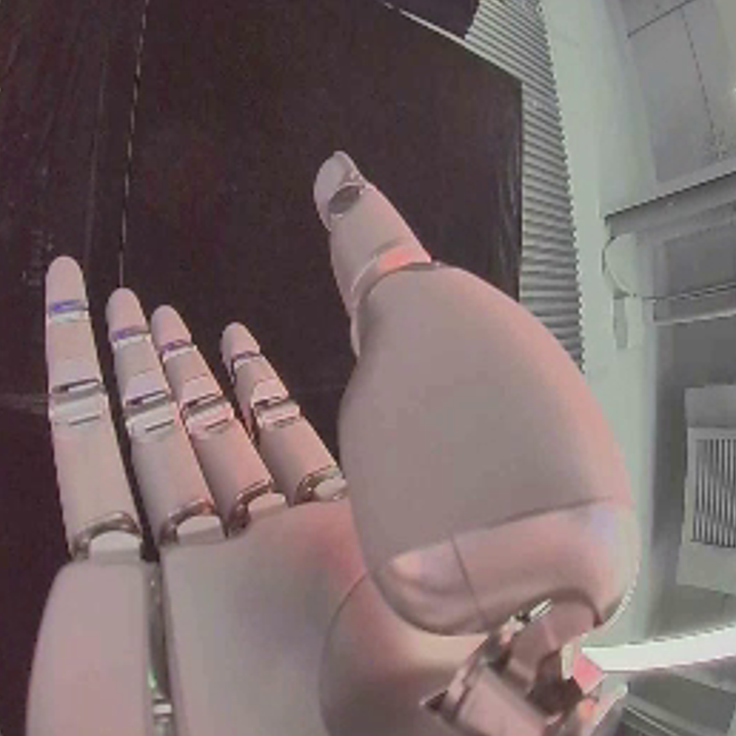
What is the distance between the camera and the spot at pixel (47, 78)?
0.496 m
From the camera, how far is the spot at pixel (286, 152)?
0.744 m
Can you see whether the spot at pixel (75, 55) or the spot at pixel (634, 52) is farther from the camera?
The spot at pixel (634, 52)
